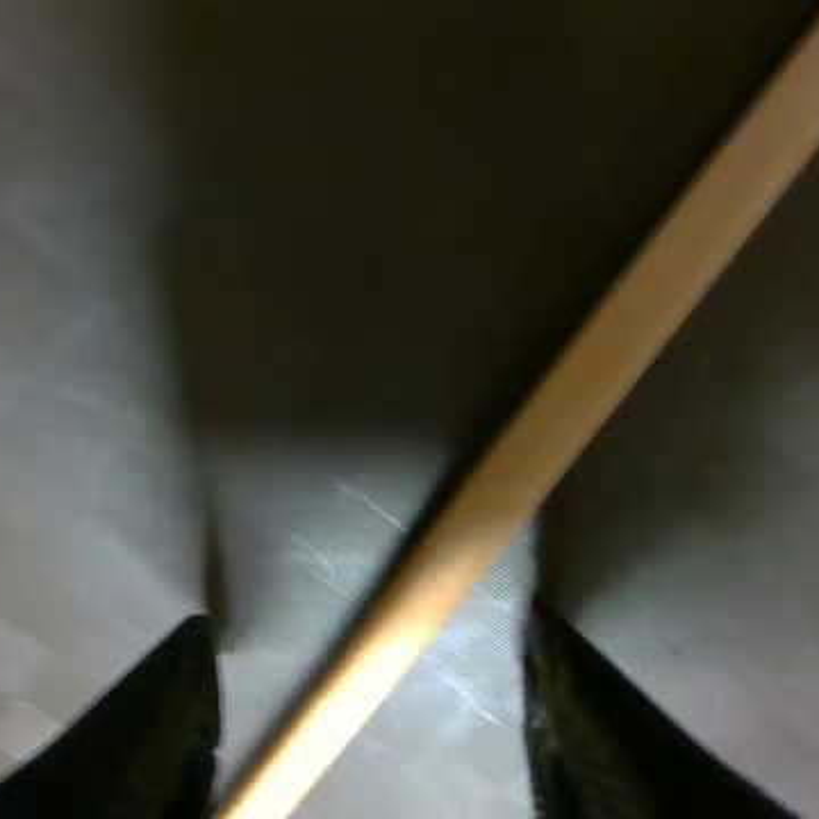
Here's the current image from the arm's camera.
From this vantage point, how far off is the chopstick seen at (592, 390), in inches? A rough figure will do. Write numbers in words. three inches
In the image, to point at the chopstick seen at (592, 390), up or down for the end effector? up
